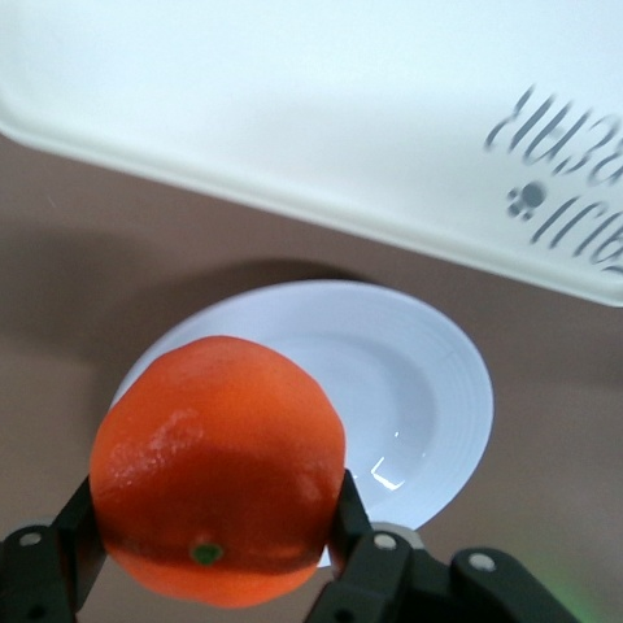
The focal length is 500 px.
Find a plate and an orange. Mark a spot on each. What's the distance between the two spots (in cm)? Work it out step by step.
Plate: at (403, 377), depth ≈ 28.6 cm
Orange: at (218, 453), depth ≈ 12.1 cm
Gap across the image ≈ 9.4 cm
Depth gap = 28.6 - 12.1 = 16.5 cm
Total distance = sqrt(gap across the image^2 + depth gap^2) = sqrt(9.4^2 + 16.5^2) = 19.0 cm
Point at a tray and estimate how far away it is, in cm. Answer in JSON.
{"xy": [484, 136], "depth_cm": 23.4}
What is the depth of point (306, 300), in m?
0.250
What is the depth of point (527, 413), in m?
0.327
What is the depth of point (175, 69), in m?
0.205
